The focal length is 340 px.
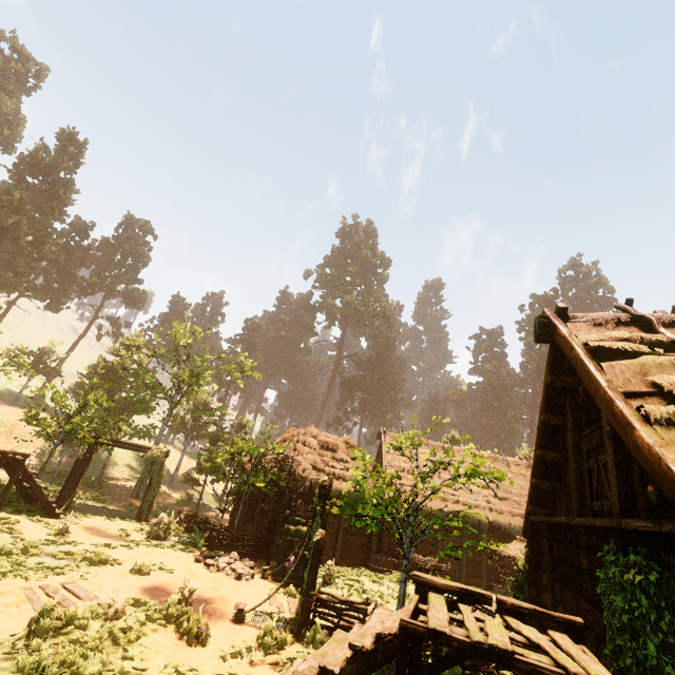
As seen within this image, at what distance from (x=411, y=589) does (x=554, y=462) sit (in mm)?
10419

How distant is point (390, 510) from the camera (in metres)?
7.20

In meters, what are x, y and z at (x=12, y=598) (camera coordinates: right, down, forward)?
(-6.89, 5.53, 7.15)

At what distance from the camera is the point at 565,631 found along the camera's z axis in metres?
4.57

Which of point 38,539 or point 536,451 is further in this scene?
point 38,539

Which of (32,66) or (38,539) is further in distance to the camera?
(32,66)

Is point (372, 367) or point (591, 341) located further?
point (372, 367)

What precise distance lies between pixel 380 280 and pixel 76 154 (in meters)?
48.0

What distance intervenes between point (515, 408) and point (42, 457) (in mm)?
64158

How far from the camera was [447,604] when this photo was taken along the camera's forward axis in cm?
506

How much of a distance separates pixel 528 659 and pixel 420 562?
598 inches

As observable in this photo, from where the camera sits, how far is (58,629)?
6277 millimetres

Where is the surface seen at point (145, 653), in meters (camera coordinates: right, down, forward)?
(-3.47, 5.70, 6.09)

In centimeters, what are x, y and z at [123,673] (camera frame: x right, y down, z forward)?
(-348, 547, 550)

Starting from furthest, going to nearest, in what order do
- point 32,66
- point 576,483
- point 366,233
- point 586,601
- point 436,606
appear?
point 366,233, point 32,66, point 576,483, point 586,601, point 436,606

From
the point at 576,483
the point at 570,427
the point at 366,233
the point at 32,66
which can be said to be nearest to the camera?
the point at 576,483

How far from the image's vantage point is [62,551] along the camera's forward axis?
10.3 metres

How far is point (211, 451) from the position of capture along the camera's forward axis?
28.2 meters

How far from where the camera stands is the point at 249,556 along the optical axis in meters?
14.2

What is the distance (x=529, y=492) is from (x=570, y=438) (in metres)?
2.57

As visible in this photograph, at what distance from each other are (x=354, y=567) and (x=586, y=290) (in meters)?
71.2

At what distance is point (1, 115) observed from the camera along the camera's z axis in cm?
4384

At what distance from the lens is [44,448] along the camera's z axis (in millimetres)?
32375
